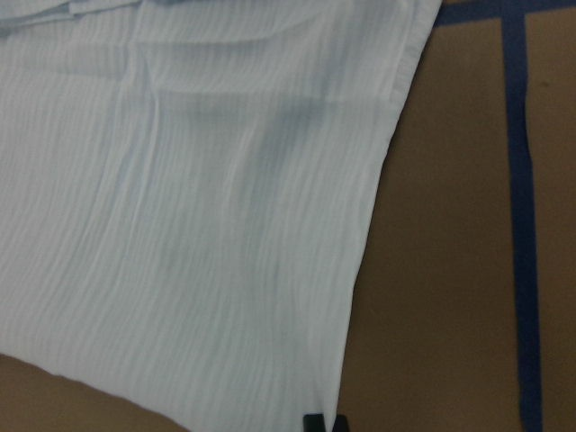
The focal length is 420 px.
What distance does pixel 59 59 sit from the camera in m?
0.231

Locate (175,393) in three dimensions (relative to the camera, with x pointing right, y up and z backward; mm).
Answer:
(-60, -94, -218)

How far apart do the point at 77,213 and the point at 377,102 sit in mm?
173

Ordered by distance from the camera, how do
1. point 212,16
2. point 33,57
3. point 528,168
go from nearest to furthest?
1. point 528,168
2. point 212,16
3. point 33,57

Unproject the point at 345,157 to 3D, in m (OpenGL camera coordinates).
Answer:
(0.027, 0.028, -0.203)

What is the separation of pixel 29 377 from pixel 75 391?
0.032 meters

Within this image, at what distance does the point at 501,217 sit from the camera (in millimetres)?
190

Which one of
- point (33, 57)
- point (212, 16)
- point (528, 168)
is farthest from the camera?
point (33, 57)

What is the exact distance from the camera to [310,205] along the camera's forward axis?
0.206m

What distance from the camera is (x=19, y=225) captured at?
0.788 ft

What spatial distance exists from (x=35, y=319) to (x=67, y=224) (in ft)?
0.191

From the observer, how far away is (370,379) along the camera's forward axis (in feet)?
0.669

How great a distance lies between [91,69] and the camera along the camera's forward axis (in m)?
0.225

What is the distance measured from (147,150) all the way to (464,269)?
0.171m

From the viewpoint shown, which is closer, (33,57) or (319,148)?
(319,148)

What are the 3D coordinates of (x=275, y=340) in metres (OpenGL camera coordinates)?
(-0.007, -0.063, -0.207)

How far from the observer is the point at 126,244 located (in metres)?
0.228

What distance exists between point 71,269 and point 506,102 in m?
0.240

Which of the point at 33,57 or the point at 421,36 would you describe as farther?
the point at 33,57

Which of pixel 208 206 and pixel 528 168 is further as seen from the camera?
pixel 208 206

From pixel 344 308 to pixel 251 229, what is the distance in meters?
0.060

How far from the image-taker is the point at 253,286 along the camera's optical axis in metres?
0.213

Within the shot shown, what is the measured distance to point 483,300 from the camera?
0.631 feet
